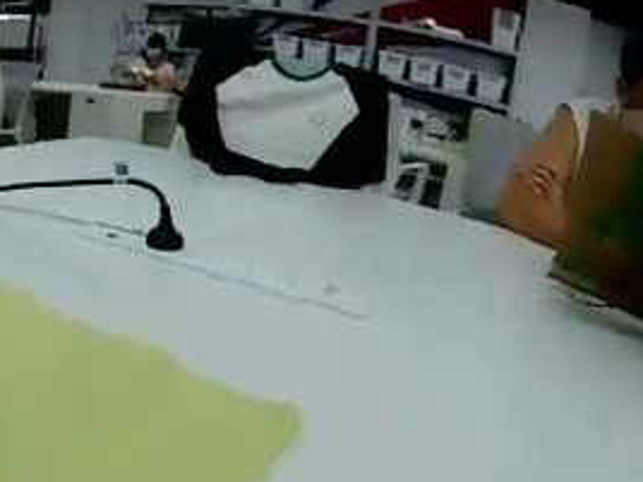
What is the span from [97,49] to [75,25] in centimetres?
52.6

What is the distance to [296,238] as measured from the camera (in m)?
0.598

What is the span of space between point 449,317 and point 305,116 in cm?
72.2

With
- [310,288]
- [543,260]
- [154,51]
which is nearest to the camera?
[310,288]

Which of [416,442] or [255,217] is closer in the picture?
[416,442]

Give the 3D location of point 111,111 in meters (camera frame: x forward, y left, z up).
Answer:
(3.213, 1.417, 0.923)

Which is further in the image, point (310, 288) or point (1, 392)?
point (310, 288)

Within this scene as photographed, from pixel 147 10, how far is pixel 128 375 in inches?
238.24

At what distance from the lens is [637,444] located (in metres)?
0.299

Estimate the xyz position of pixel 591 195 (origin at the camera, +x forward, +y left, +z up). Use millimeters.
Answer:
(654, -392, 69)

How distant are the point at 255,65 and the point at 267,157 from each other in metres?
0.242

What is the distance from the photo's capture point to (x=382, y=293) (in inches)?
18.88

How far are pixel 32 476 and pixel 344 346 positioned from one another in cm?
23.5

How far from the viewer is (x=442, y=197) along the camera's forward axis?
277.1cm

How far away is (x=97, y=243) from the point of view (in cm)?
45.0

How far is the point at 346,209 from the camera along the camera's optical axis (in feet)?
2.675

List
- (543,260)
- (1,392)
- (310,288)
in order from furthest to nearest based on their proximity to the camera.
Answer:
(543,260)
(310,288)
(1,392)

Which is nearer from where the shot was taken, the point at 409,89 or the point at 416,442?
the point at 416,442

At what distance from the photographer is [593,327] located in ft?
1.708

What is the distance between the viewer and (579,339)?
0.476 m

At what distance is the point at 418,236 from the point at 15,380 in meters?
0.608

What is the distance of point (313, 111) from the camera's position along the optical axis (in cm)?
107.9

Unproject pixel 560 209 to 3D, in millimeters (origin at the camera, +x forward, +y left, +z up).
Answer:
(936, -482, 67)
